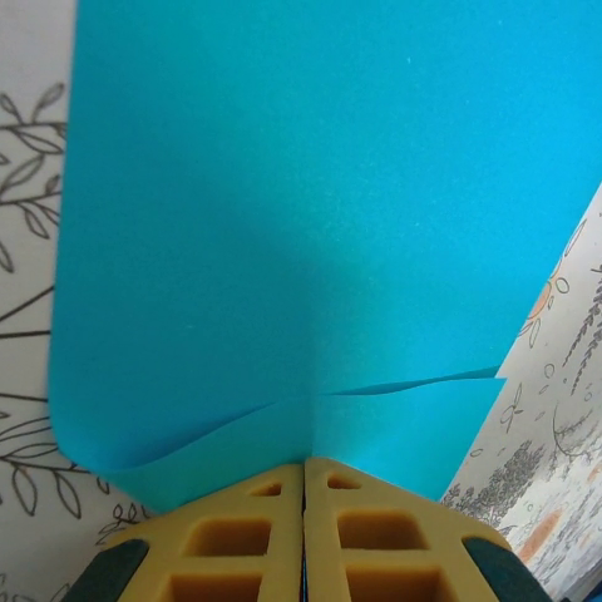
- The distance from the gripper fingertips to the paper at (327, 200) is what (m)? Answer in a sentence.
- The paper at (327, 200) sits 0.055 m from the gripper's fingertips.
